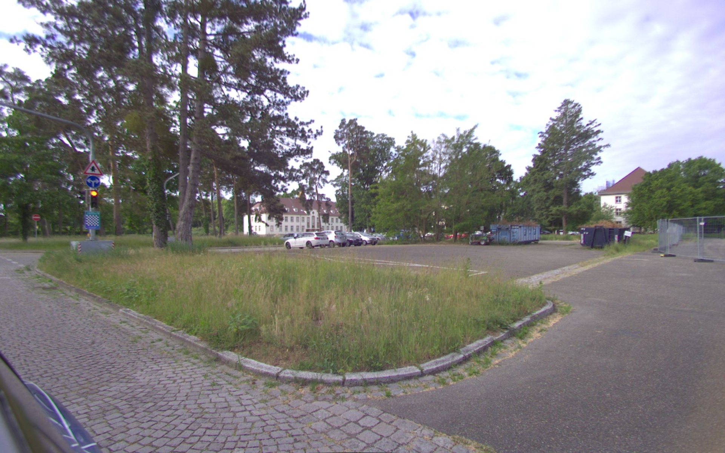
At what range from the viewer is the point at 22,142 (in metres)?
38.5

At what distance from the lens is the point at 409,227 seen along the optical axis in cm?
3802

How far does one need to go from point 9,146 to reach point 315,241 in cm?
3514

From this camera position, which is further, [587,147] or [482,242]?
[587,147]

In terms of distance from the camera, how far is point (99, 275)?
11.0 metres

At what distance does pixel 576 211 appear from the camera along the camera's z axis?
78413mm

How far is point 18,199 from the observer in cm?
3695

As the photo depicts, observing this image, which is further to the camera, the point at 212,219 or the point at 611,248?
the point at 212,219

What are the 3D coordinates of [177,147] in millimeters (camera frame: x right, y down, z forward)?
(-11624, -4931, 24434)

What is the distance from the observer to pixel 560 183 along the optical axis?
78859 millimetres

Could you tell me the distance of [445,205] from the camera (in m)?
35.0

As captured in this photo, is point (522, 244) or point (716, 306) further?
point (522, 244)

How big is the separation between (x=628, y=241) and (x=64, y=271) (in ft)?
113

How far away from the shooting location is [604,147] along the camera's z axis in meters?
78.1

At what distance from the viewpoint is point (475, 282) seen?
7.93 meters

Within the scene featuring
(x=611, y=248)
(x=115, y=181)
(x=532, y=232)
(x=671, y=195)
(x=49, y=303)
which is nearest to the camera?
(x=49, y=303)

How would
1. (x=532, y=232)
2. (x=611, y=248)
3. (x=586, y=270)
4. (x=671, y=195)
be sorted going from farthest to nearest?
(x=671, y=195), (x=532, y=232), (x=611, y=248), (x=586, y=270)

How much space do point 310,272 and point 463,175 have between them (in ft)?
82.3

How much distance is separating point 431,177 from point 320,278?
28.5 meters

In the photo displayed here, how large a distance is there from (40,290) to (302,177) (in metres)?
16.1

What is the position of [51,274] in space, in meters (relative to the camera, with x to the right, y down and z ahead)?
(-10.90, 1.71, 13.43)

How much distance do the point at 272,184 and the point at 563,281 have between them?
60.7 feet

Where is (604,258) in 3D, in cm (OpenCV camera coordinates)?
(1393, 180, 2118)
